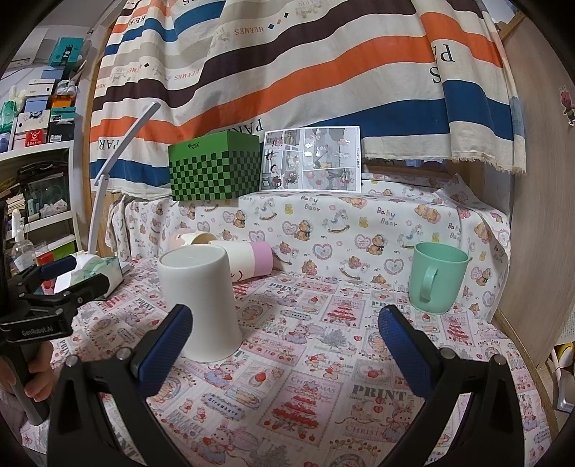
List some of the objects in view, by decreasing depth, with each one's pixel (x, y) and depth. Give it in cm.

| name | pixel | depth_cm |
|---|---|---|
| green checkered box | [224, 165] | 38.0 |
| white and pink cup | [247, 260] | 36.4 |
| mint green mug | [438, 270] | 23.2 |
| white cup | [196, 277] | 18.0 |

